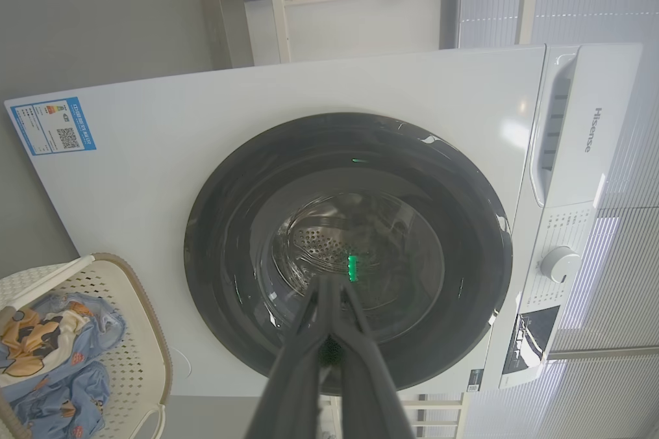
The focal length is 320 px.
Q1. What width must the gripper clear to close on the blue label sticker in cm? Round it.
A1. 7 centimeters.

Q2. From this vantage point, how far off is the blue label sticker in cm? Round it.
A2. 41 centimeters.

